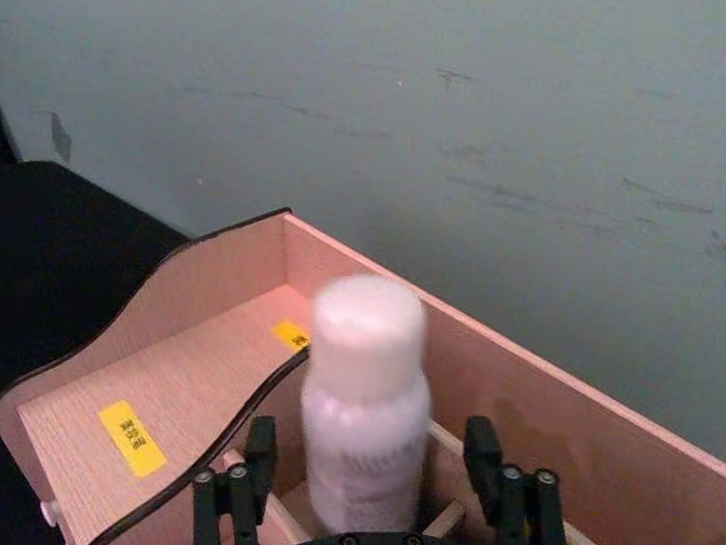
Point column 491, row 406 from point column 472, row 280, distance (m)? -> ~0.113 m
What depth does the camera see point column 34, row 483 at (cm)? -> 26.8 cm, roughly.
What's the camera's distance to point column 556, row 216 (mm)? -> About 277 mm.
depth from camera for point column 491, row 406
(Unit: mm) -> Point column 491, row 406 sits about 237 mm away.
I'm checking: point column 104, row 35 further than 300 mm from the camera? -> yes
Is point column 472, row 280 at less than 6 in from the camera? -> no
